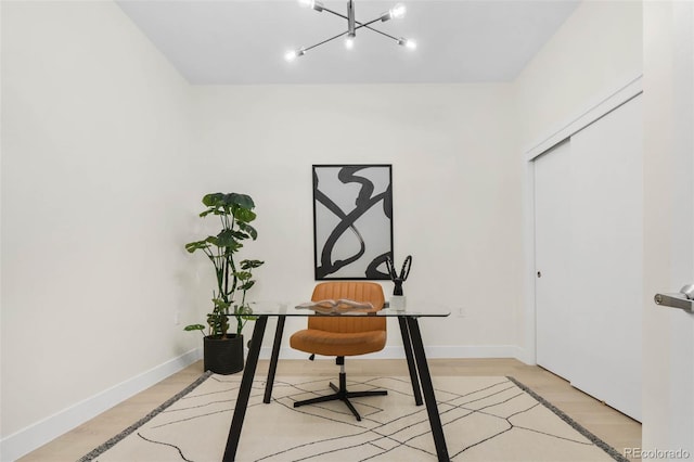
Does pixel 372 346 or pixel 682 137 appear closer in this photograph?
pixel 682 137

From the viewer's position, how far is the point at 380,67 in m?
3.92

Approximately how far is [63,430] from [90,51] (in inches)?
93.5

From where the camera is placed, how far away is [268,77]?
4141 millimetres

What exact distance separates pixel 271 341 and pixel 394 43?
10.2 feet

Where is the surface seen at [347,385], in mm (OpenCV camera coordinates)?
(4, 1214, 3152)

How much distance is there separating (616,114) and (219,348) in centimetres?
353

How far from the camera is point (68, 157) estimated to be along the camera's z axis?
2447mm

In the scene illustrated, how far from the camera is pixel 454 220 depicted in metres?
4.23

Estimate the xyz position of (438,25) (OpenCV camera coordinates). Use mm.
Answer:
(731, -1640, 3201)

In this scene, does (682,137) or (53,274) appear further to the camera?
(53,274)

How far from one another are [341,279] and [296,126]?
170 cm

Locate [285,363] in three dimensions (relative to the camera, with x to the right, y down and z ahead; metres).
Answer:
(-0.60, 1.30, 3.92)

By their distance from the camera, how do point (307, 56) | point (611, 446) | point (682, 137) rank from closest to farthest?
point (682, 137) < point (611, 446) < point (307, 56)

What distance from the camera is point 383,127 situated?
4285 mm

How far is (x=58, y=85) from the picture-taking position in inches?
93.6

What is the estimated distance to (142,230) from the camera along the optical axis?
10.6 feet

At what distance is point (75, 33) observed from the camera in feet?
8.32

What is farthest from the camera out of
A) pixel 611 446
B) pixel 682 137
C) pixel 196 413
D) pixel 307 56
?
pixel 307 56

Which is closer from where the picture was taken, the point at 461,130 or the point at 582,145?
the point at 582,145

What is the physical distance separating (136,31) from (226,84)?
116 cm

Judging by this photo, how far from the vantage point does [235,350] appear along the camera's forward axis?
11.9 ft

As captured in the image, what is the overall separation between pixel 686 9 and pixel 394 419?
2.33 metres
